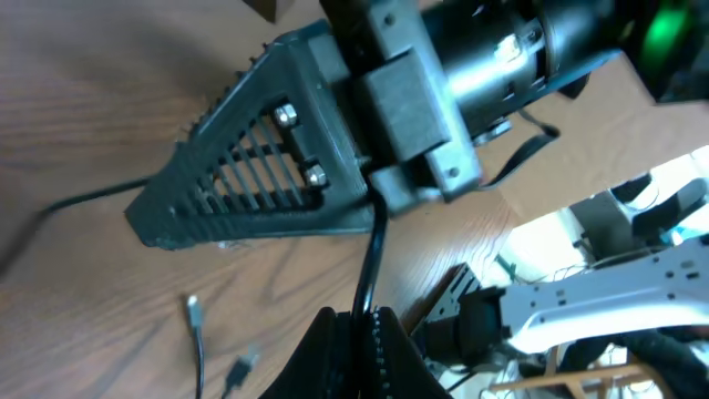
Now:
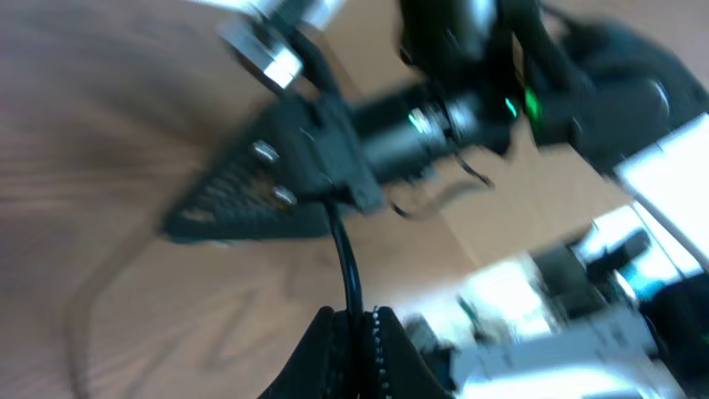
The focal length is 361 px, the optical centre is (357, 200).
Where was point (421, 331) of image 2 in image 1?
[464, 273]
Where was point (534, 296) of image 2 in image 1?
[577, 253]
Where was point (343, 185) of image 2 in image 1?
moved
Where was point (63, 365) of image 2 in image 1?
[138, 292]
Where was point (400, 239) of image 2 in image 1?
hidden
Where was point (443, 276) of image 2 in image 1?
[486, 225]
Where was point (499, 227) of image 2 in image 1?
[545, 175]
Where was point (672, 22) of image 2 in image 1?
out of view
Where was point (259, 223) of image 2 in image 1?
moved
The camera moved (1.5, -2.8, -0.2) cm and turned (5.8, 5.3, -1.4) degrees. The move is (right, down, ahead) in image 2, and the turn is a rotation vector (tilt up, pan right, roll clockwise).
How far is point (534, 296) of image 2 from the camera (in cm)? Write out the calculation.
Match in image 1: (577, 253)
Lens distortion: small
Without the rotation = (577, 253) rotated by (-5.8, -5.3, 1.4) degrees = (536, 292)
Parallax in y = 292 - 296 = -4 px, too small to triangulate
Depth ≈ 349.0 cm
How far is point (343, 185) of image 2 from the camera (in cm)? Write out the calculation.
Match in image 1: it moved, so can't triangulate
Depth ≈ 17.5 cm
